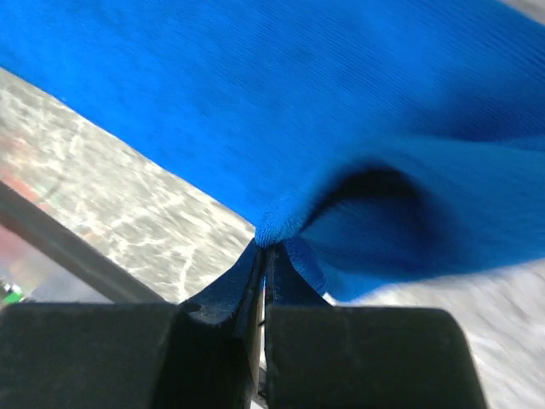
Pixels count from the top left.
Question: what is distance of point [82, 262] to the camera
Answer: about 408 mm

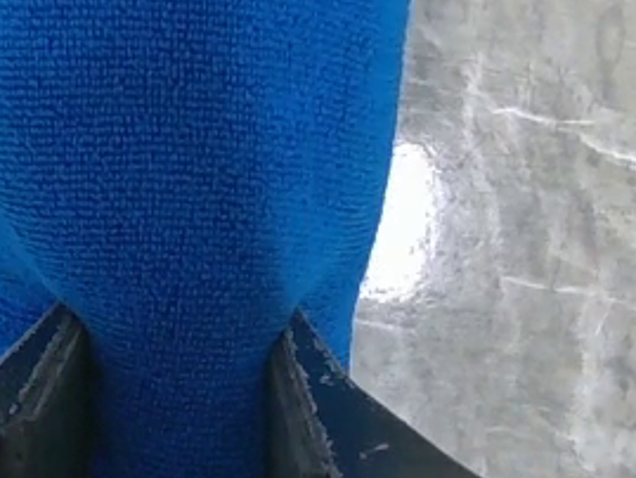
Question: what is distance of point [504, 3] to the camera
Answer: about 179 mm

